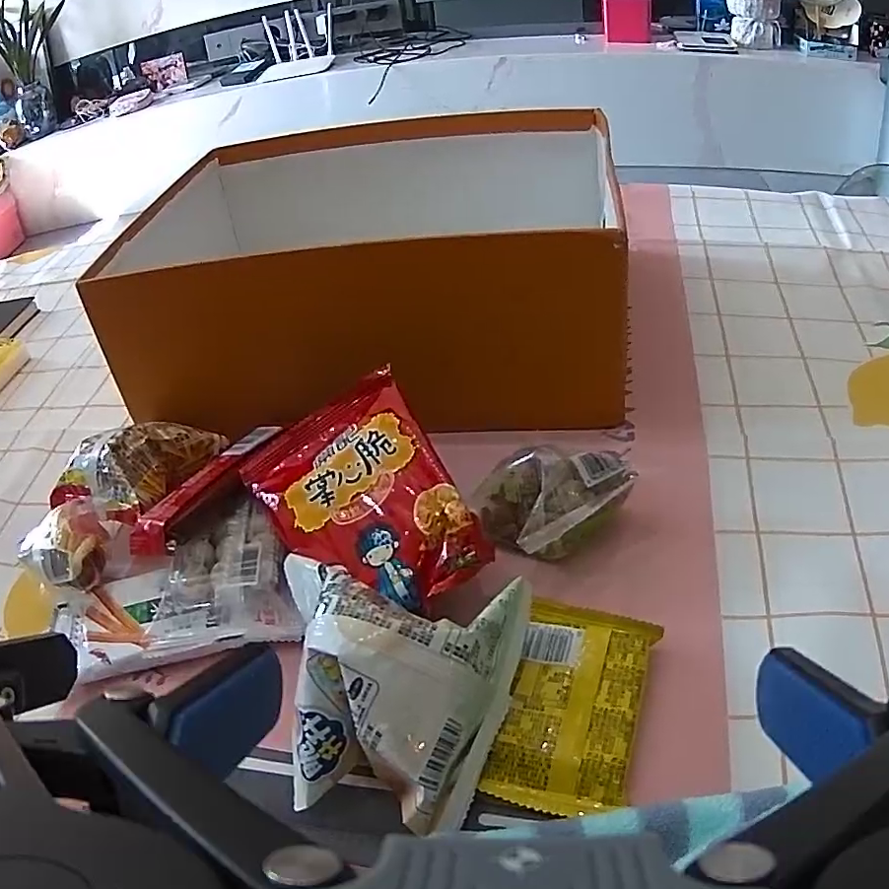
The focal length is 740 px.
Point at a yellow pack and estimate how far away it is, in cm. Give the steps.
Pixel: (563, 744)
Opposite edges: (512, 698), (636, 726)
Apparent size = √((636 − 512)² + (726 − 698)²) = 127 px
True size ≈ 4.7 cm
Depth = focal length × true size / apparent size = 740 × 4.7 / 127 = 27.4 cm
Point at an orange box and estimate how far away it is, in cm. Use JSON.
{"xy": [453, 250], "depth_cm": 32.2}
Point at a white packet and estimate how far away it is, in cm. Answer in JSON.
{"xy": [426, 691], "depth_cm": 22.8}
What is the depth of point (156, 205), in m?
0.416
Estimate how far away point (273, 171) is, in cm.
49.6
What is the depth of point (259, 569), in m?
0.302
